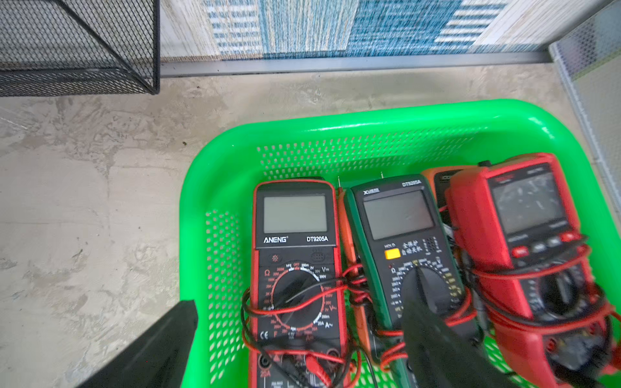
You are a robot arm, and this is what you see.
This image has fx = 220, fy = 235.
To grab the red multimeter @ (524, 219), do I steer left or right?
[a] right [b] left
a
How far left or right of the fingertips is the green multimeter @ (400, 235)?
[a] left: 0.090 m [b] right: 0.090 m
b
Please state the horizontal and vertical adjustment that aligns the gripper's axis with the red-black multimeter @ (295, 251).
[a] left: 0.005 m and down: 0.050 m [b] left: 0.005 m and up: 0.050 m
a
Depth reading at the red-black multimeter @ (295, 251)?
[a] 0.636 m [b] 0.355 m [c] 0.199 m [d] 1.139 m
c
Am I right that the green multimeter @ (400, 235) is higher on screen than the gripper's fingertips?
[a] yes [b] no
a
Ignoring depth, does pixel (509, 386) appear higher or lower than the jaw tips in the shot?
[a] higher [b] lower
b
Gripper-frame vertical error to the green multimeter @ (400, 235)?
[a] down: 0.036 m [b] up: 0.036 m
a
